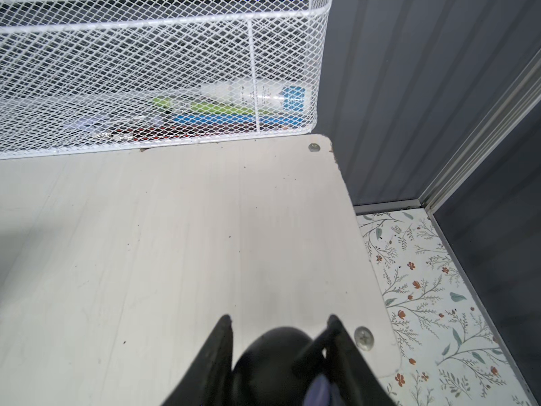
What is the distance between the camera and pixel x=37, y=262? In centimetres, please. Round it. Leave out the unit. 18
What distance is pixel x=539, y=59 from the camera at? In centimetres, please. Round it. Leave out the unit. 33
What's the range from the camera to pixel x=356, y=88? In centimetres, please. Round it. Leave out the unit. 35
